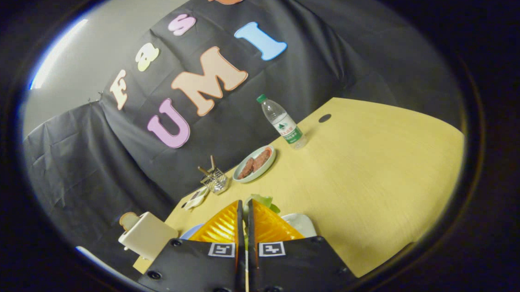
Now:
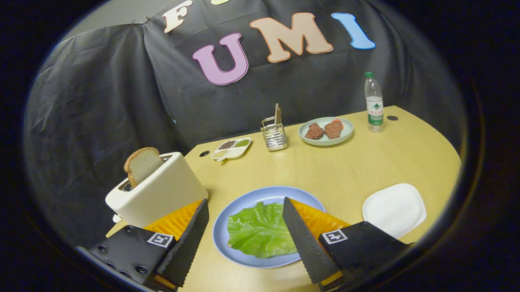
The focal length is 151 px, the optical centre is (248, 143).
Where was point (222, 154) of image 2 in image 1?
[190, 204]
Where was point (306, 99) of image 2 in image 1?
[246, 135]
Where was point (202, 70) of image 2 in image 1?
[160, 139]
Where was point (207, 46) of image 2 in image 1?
[153, 117]
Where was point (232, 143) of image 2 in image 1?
[198, 193]
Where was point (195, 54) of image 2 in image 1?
[148, 126]
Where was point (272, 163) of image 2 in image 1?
[218, 204]
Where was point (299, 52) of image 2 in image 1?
[219, 95]
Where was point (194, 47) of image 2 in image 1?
[145, 120]
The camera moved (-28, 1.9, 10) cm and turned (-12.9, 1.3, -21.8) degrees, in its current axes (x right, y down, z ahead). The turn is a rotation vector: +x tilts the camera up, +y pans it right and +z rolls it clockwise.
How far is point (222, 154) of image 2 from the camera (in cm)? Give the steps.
Same point in image 1: (190, 204)
Lens distortion: too large to triangulate
Depth by eye ≈ 60.8 cm
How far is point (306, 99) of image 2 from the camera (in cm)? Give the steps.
Same point in image 1: (246, 135)
Lens distortion: too large to triangulate
Depth by eye ≈ 72.1 cm
